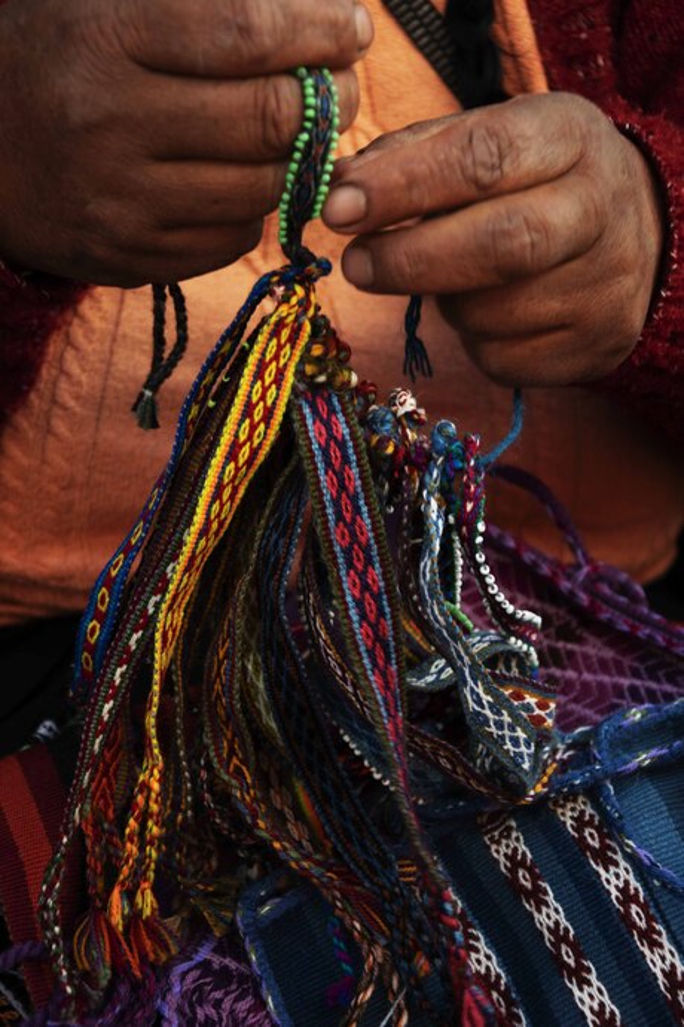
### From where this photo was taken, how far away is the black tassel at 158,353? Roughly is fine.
Depth: 50 centimetres.

